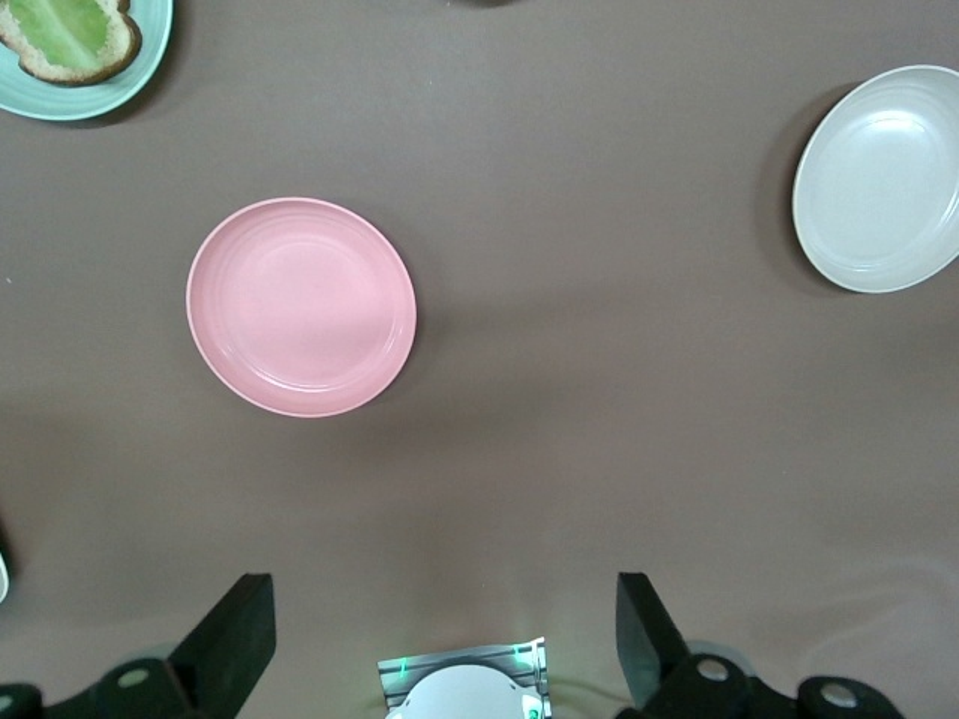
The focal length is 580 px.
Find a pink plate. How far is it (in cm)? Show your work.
Location: (301, 303)
Edge pixels: (188, 307), (414, 307)
Span in pixels = 414 − 188 = 226 px
Physical span ≈ 19.7 cm
Distance from the camera = focal length × physical span / span in pixels = 580 × 19.7 / 226 = 50.6 cm
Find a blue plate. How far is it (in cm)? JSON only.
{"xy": [27, 96], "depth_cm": 45.2}
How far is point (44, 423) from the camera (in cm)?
54.7
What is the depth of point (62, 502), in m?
0.57
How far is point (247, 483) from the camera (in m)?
0.58
